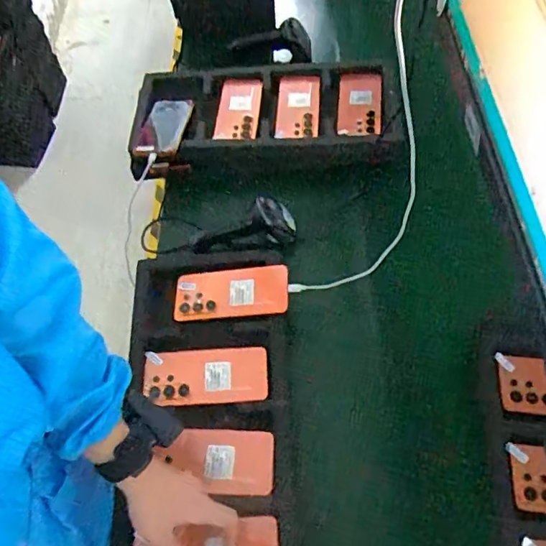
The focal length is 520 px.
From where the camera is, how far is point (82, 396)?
0.469 m

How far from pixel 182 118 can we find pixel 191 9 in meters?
0.328

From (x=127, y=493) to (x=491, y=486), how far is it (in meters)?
0.442

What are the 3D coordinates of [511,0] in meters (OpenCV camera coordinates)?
(0.184, -0.211, 0.400)

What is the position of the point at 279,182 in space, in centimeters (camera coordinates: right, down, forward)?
(1.1, -16.4, 94.0)

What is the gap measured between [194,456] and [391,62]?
1.103 m

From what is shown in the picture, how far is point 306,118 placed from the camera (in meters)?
0.975

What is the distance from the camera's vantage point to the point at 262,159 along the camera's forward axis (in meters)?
0.951

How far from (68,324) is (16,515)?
0.512 feet

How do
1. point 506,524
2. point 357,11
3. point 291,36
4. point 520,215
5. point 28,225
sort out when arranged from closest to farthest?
point 520,215 → point 28,225 → point 506,524 → point 291,36 → point 357,11

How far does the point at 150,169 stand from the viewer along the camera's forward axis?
954mm

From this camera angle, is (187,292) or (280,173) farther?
(280,173)

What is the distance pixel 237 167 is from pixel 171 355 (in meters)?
0.378

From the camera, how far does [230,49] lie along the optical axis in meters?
1.186

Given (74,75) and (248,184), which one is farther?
(74,75)

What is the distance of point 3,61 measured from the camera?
1938mm

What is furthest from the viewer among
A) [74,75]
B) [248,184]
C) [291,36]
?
[74,75]

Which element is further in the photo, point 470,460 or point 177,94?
point 177,94

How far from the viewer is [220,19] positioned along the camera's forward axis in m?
1.167

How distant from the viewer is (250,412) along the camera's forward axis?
70.2 centimetres

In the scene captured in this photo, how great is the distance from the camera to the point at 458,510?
64.5 centimetres

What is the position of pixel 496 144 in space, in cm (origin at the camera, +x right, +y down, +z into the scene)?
(15.6, -9.0, 36.1)

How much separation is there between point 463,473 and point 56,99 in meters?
2.044
